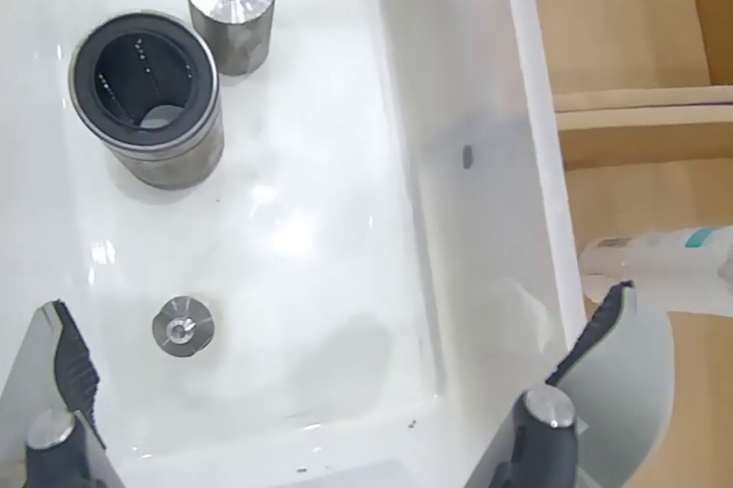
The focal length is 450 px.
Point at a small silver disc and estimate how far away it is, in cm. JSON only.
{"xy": [185, 326], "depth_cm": 18.7}
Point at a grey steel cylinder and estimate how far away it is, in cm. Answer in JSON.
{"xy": [230, 6], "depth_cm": 18.1}
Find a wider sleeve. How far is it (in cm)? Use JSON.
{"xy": [144, 107], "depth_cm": 21.3}
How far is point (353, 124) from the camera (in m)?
0.240
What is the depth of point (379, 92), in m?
0.242
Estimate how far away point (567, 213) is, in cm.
15.0
